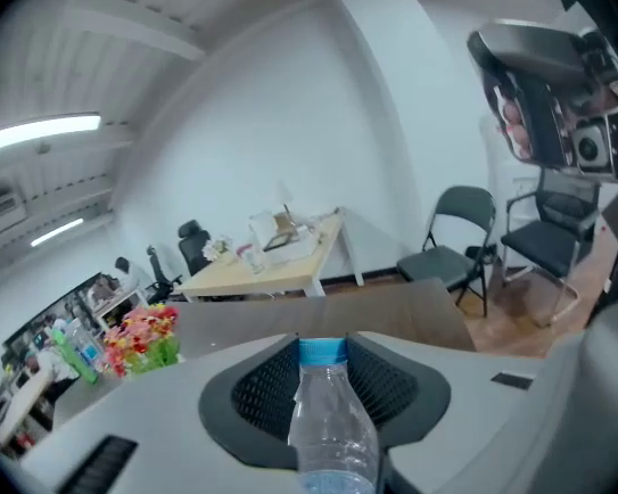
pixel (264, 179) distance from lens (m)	1.61
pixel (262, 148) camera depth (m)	1.49
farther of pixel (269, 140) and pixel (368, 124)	pixel (269, 140)
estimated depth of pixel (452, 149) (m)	0.84
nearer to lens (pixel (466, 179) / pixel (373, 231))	pixel (466, 179)
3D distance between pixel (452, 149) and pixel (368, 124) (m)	0.68
